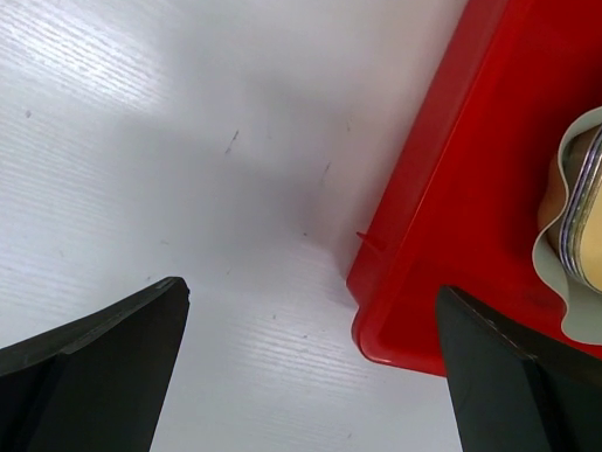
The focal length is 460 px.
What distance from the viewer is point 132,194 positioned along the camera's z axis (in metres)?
0.28

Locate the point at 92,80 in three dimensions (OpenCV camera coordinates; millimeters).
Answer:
(-115, -81, 262)

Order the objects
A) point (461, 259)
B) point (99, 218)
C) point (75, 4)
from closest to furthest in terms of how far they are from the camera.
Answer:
point (75, 4)
point (99, 218)
point (461, 259)

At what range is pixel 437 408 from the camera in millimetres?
400

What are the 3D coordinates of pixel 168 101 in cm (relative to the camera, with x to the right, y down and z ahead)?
(-7.7, -7.3, 27.4)

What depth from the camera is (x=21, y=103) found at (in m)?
0.26

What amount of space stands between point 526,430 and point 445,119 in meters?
0.20

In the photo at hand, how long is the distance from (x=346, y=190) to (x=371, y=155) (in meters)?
0.03

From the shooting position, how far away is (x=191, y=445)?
0.35 meters

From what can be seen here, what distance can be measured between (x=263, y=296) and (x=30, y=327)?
0.15m

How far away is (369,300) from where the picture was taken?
0.26 meters

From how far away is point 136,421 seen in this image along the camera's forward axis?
0.12m

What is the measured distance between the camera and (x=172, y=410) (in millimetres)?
335

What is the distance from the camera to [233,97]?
282 mm

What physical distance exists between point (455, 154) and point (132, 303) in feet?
0.61

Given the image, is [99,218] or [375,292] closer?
[375,292]

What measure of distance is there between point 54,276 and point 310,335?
176 millimetres

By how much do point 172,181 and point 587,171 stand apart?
26.8 cm

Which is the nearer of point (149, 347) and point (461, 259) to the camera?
point (149, 347)

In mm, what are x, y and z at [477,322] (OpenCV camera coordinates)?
(41, 23, 104)

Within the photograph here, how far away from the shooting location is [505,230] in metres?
0.36

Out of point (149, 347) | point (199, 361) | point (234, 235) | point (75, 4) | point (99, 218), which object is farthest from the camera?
point (199, 361)

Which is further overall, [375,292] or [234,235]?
[234,235]
